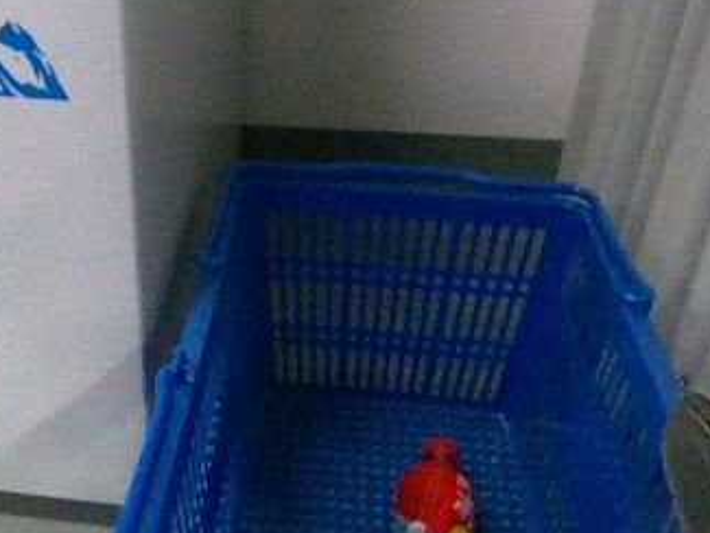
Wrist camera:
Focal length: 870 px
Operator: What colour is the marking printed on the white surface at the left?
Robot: Blue
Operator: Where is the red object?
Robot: Inside the blue basket
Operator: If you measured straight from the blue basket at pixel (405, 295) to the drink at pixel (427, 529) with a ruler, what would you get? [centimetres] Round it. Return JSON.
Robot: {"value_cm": 22}
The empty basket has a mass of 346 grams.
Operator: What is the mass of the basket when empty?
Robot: 346 grams
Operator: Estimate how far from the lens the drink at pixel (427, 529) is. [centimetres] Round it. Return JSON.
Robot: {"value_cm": 71}
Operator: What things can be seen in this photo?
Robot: A blue plastic basket, a small red item, a white box-like object with a blue marking, and pale ribbed or folded material are in view.
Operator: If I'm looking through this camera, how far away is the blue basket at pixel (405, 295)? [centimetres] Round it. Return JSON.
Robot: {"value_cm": 83}
